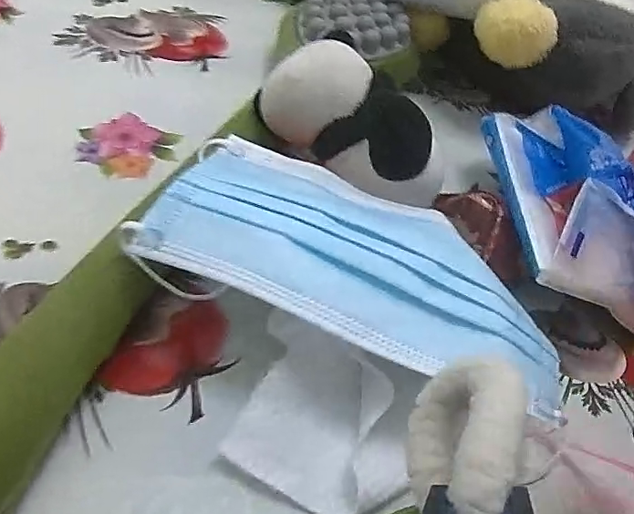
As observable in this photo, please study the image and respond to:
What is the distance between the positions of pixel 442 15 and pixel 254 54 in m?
0.136

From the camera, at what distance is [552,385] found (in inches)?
10.19

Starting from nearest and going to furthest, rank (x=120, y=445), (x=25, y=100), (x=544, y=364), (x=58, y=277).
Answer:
(x=120, y=445) < (x=544, y=364) < (x=58, y=277) < (x=25, y=100)

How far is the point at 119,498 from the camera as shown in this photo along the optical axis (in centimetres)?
22.3

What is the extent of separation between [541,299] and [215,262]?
181mm

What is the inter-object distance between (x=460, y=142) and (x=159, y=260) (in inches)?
10.24

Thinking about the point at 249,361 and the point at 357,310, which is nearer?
the point at 357,310

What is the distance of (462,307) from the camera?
262 mm

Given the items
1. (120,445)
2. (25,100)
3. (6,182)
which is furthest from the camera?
(25,100)

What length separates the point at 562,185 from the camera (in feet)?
1.173

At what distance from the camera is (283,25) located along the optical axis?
1.482ft

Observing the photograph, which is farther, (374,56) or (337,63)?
(374,56)

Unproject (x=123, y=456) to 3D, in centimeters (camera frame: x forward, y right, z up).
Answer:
(23.5, -7.3, -6.9)

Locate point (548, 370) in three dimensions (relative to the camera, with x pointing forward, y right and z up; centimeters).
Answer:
(26.1, 9.2, -4.5)

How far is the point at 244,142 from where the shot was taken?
1.046ft

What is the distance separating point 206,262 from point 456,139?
25.1 cm

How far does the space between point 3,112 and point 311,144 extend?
0.181 meters

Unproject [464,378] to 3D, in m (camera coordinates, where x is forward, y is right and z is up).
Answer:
(0.150, 0.033, -0.027)

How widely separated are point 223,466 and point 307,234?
0.093 m

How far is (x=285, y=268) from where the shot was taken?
253 millimetres

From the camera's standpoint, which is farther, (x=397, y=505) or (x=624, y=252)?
(x=624, y=252)

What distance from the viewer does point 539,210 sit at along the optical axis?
335 millimetres

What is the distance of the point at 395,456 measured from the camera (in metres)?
0.250
